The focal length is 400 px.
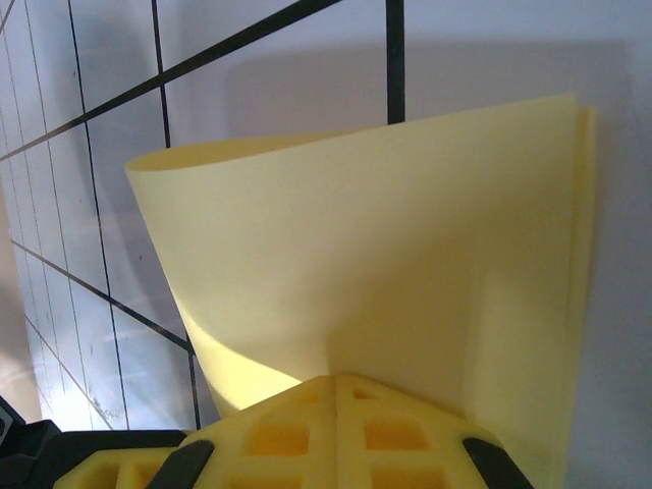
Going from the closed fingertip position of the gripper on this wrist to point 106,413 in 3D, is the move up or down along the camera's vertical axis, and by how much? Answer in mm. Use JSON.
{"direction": "down", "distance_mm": 81}

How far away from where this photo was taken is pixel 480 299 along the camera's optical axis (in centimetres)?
6.5

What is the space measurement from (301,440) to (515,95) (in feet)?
0.21

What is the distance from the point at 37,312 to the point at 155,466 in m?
0.43

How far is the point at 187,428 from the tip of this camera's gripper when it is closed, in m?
0.11

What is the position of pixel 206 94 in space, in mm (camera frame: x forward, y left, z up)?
(120, 36, 46)

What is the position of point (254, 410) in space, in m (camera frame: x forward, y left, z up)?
(0.075, 0.013, -0.030)

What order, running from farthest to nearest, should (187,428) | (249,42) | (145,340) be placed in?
(145,340) > (187,428) > (249,42)

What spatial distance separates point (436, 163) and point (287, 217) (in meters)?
0.04

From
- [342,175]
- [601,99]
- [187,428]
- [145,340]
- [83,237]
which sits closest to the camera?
[601,99]

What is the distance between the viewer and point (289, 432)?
0.233 feet

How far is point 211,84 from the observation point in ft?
0.39

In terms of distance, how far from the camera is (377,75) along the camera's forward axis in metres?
0.08

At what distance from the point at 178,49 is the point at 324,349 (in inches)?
4.15

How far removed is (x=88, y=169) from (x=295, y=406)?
20.6 centimetres

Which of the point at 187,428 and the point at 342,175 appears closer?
the point at 342,175

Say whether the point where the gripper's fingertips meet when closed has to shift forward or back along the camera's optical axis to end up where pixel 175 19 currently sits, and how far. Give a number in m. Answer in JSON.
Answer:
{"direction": "forward", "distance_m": 0.034}

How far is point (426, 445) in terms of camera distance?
64mm

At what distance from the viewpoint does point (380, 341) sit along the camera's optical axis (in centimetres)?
8.0

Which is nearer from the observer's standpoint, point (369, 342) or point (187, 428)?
point (369, 342)

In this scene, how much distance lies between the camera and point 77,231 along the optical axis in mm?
259

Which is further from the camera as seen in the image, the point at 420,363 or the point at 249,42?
the point at 249,42

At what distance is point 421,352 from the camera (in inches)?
2.94

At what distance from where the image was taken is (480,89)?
6.2cm

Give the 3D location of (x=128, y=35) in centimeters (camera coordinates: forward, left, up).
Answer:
(15.5, 7.7, 8.3)

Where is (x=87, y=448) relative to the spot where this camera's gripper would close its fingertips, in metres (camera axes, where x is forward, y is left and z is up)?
(0.022, 0.071, -0.024)

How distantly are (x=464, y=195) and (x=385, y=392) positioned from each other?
42mm
